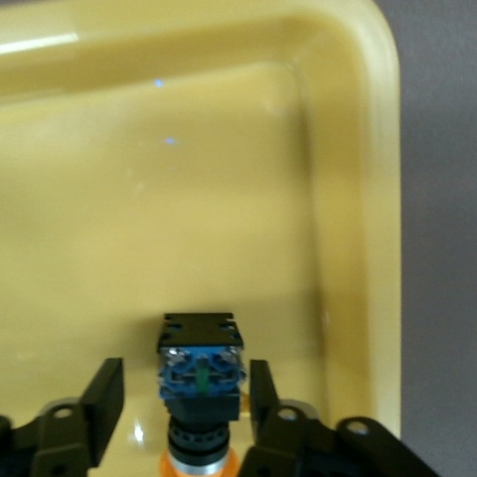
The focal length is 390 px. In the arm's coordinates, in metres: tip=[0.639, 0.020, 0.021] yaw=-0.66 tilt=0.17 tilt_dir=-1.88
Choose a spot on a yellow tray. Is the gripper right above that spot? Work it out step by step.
Yellow tray: pixel (110, 164)
Going straight down, the gripper lands at: (188, 380)
Error right in the picture ≈ -0.029 m
Error up in the picture ≈ 0.089 m
Picture right, in the arm's axes = (cos(yaw), sin(yaw)) = (cos(-0.66), sin(-0.66)) = (0.790, -0.613)
Picture up, in the arm's axes = (-sin(yaw), cos(yaw)) = (0.613, 0.790)
Move = error right × picture right + error up × picture up = -0.029 × (0.790, -0.613) + 0.089 × (0.613, 0.790) = (0.032, 0.088) m
Target = tip + move = (0.639, 0.020) + (0.032, 0.088) = (0.671, 0.108) m
Length of the move = √(0.032² + 0.088²) = 0.094 m
Lined up (within 0.02 m)? 0.094 ≥ 0.02, so no
